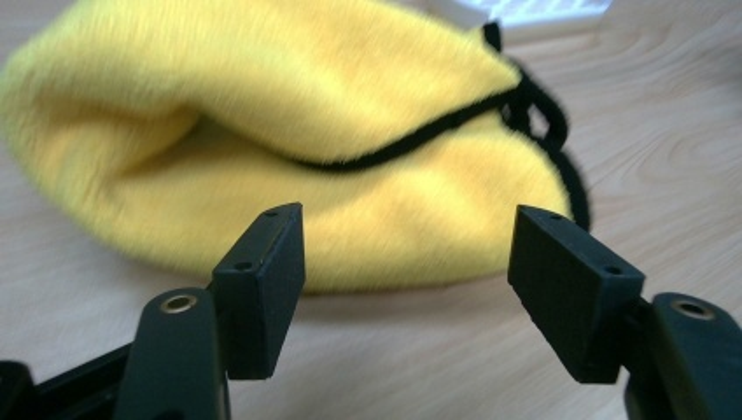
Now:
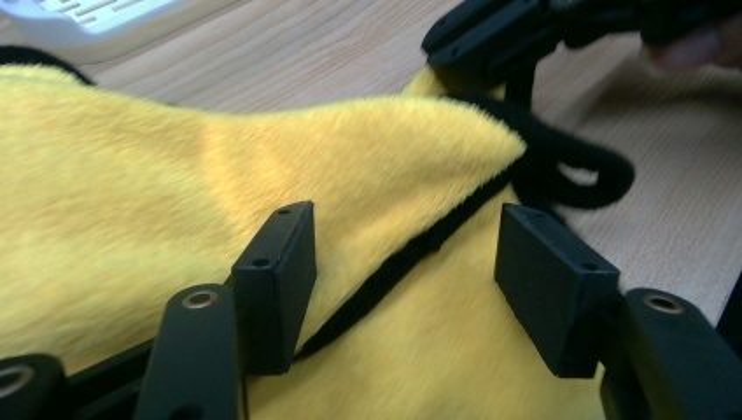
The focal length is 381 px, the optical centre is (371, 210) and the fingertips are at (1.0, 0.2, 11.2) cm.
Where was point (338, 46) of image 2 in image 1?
[648, 89]
